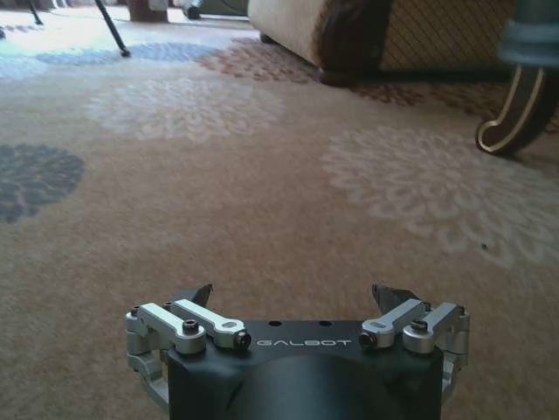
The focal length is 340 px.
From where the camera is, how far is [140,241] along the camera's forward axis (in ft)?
1.228

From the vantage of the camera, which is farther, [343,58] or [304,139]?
[343,58]

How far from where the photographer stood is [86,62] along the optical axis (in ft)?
3.424

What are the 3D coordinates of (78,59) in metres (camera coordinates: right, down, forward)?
(-0.630, -0.484, 1.070)

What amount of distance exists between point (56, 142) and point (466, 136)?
2.582 feet

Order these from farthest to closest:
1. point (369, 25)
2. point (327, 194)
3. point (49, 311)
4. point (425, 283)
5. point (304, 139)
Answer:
point (369, 25) → point (304, 139) → point (327, 194) → point (425, 283) → point (49, 311)

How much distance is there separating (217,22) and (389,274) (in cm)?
212.4

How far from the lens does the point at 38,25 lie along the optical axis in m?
1.570

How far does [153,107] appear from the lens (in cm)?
74.1

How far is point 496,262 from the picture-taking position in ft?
1.249

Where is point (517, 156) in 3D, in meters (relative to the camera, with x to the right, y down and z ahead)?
(0.454, -0.106, 0.639)

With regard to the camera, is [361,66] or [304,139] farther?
[361,66]

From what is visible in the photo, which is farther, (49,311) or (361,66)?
(361,66)

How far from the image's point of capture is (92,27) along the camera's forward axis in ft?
5.362

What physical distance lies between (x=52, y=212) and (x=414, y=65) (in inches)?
40.24

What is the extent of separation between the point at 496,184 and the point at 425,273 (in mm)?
287

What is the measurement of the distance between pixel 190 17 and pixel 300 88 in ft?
5.209

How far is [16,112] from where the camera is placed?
0.667 metres

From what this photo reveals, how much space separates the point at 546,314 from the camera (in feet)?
1.058

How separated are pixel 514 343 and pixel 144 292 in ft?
1.084

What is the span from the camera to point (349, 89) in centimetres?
97.1

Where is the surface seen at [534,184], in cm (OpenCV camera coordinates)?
(41.7, -4.6, 54.9)

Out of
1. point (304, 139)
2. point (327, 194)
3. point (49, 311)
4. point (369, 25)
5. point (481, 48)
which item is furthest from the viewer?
point (481, 48)
